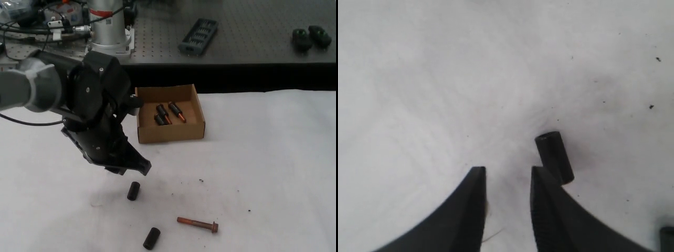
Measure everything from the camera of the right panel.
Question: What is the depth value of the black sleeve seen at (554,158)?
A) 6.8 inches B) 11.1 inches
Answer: A

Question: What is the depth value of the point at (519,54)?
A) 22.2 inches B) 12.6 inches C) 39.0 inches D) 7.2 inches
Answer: D

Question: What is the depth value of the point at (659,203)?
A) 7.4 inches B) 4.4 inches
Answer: A

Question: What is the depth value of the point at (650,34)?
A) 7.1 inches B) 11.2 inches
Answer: A

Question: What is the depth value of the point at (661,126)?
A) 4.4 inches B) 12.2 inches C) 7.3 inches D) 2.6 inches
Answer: C

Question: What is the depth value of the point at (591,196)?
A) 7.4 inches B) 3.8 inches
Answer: A

